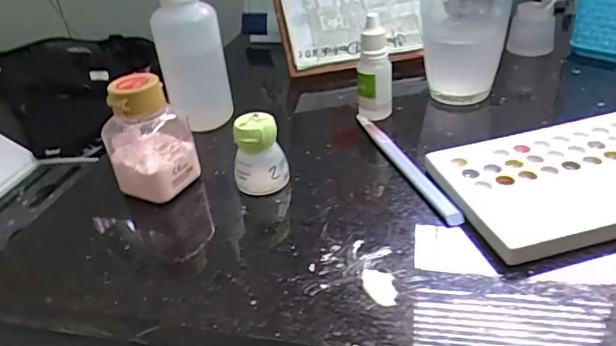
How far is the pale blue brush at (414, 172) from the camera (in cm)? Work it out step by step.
Edges: (359, 113), (460, 225)
Physical size parallel to the image plane ≈ 9.7 cm
Size in the image = √((460 − 359)² + (225 − 113)²) = 151 px
Focal length ≈ 500 px
Distance = focal length × physical size ÷ size in the image = 500 × 9.7 ÷ 151 = 32.1 cm
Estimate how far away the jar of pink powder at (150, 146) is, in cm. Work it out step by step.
Edges: (125, 75), (169, 201)
Physical size parallel to the image plane ≈ 8.2 cm
Size in the image = √((169 − 125)² + (201 − 75)²) = 133 px
Distance = focal length × physical size ÷ size in the image = 500 × 8.2 ÷ 133 = 30.8 cm
